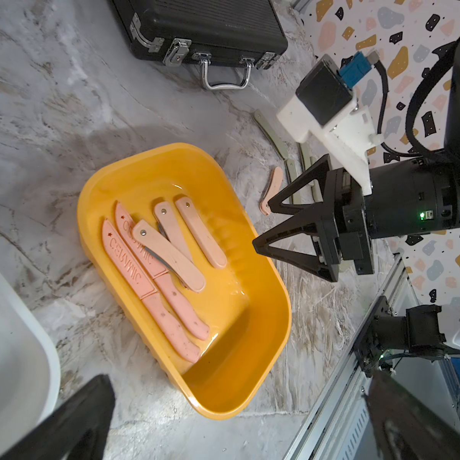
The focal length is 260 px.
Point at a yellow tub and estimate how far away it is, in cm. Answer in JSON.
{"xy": [243, 304], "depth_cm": 35.1}
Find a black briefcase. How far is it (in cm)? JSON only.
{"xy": [204, 32], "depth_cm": 33.3}
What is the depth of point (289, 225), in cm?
21.8
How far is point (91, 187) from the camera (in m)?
0.20
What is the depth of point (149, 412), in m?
0.26
